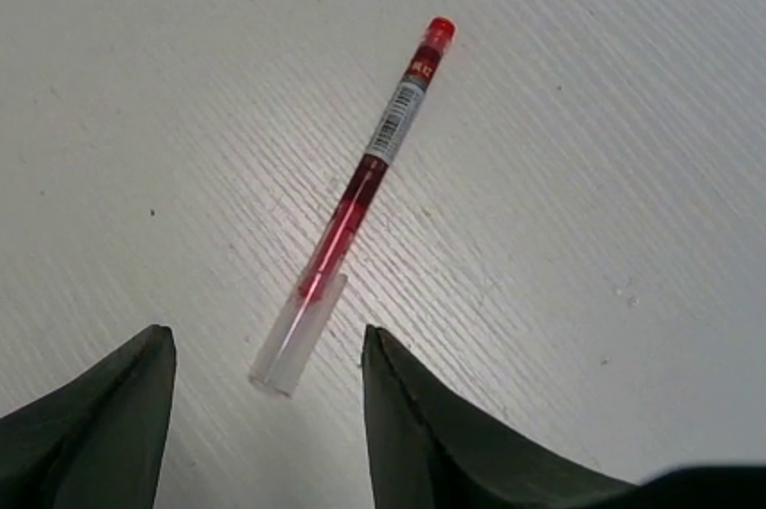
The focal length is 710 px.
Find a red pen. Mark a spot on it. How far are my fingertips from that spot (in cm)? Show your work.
Where the fingertips would meet: pixel (266, 345), depth ≈ 14.9 cm
Red pen: pixel (289, 345), depth ≈ 23.0 cm
Forward = object depth - fingertip depth = 23.0 - 14.9 = 8.1 cm
Right of the fingertips ≈ 0.4 cm
Down from the fingertips ≈ 0.9 cm
Total distance = √(forward² + right² + down²) = √(8.1² + 0.4² + 0.9²) = 8.2 cm
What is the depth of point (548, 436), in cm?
22.6
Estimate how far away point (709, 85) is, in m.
0.251
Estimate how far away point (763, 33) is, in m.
0.256
